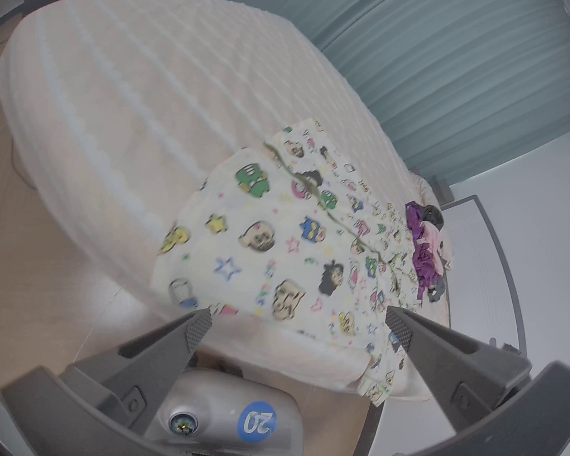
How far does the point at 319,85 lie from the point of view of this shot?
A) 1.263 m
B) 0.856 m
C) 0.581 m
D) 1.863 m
C) 0.581 m
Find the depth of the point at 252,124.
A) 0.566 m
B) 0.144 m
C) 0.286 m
C) 0.286 m
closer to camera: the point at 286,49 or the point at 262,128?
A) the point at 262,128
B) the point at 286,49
A) the point at 262,128
